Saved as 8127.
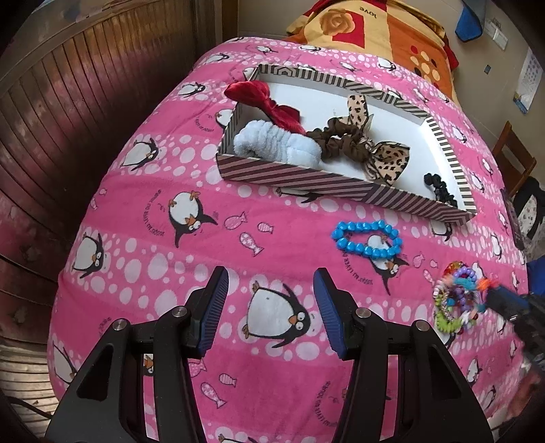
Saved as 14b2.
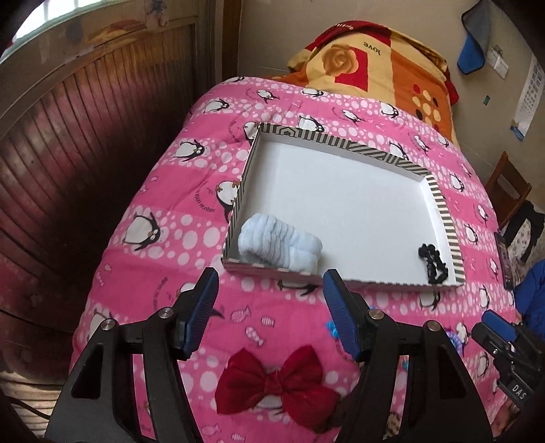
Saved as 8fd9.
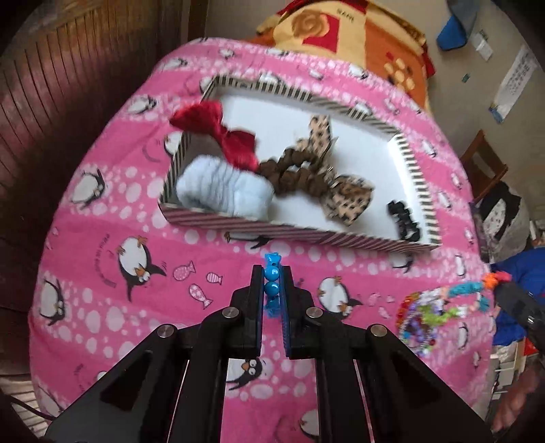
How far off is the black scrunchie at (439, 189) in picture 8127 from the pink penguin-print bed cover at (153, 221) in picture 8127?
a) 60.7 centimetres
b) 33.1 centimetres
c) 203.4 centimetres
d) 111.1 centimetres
b)
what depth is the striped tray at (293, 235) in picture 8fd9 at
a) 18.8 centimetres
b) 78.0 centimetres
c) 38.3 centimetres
a)
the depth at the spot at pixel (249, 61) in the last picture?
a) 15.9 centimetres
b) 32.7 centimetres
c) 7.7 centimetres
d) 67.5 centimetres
b)
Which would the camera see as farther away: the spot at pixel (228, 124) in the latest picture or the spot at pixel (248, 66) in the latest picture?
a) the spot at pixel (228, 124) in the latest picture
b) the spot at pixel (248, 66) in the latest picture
b)
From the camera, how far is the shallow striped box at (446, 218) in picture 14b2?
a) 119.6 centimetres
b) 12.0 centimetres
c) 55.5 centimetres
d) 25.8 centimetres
d)
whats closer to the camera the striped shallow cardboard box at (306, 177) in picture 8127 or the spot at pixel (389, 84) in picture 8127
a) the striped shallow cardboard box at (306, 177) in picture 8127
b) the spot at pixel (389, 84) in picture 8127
a)
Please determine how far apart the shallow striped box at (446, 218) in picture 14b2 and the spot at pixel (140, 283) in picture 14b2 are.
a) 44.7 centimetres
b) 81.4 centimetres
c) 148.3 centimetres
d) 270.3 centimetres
a)
